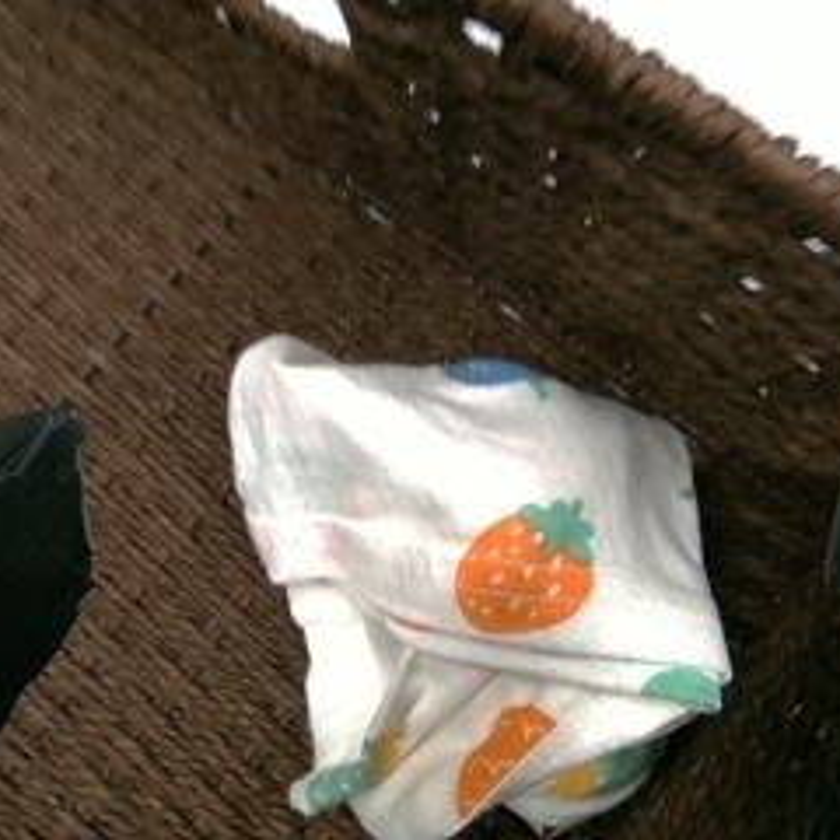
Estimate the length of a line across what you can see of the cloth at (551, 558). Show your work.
Physical size ≈ 9.5 cm
Opposite edges: (293, 603), (699, 533)
Apparent size = sqrt((699 - 293)^2 + (603 - 533)^2) = 412 px
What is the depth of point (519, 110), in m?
0.118
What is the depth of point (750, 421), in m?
0.168
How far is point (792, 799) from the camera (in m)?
0.143
